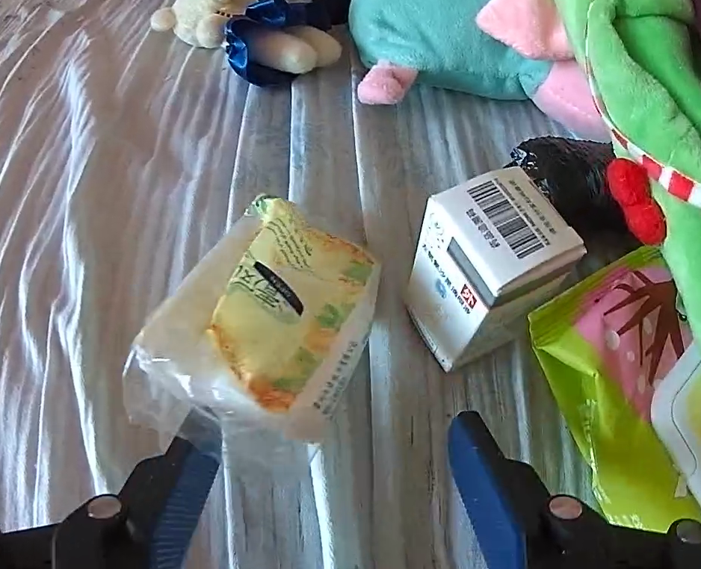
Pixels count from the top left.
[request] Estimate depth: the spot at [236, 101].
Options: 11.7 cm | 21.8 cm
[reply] 21.8 cm
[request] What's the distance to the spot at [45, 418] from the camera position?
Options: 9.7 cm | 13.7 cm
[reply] 13.7 cm
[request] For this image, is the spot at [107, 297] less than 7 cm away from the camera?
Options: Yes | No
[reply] No
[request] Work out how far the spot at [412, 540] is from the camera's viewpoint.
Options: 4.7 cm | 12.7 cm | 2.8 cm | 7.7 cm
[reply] 12.7 cm
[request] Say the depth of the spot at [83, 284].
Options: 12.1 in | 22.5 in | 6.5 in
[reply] 6.5 in
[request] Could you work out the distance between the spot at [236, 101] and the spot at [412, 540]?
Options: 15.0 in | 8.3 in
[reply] 8.3 in
